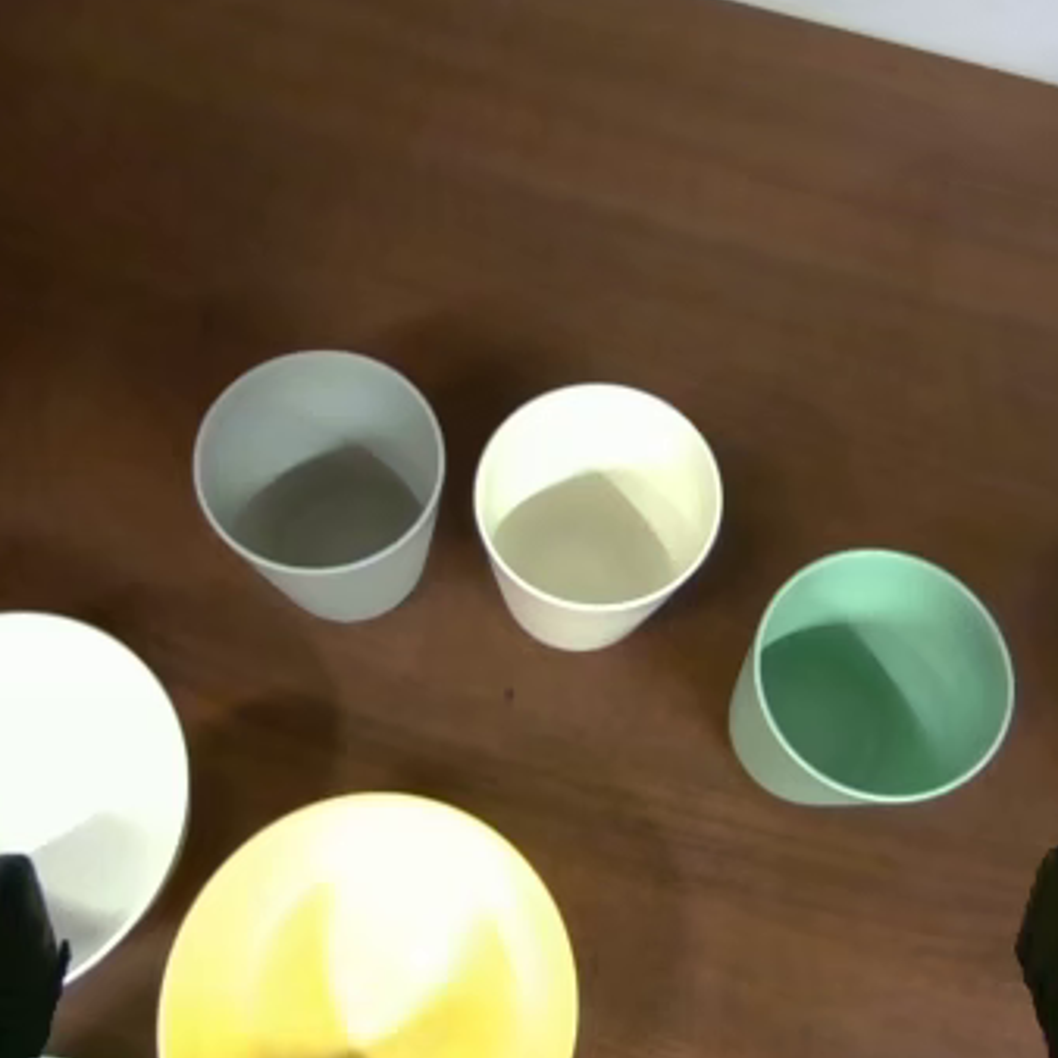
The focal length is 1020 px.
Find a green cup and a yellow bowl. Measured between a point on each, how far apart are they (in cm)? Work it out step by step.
Green cup: at (871, 705), depth ≈ 37.2 cm
Yellow bowl: at (370, 968), depth ≈ 33.5 cm
Offset across the image ≈ 19.5 cm
Depth offset = 37.2 − 33.5 = 3.7 cm
Distance = √(offset across the image² + depth offset²) = √(19.5² + 3.7²) = 19.8 cm
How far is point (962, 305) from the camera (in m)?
0.455
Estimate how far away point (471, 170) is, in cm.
46.9
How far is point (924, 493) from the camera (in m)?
0.418
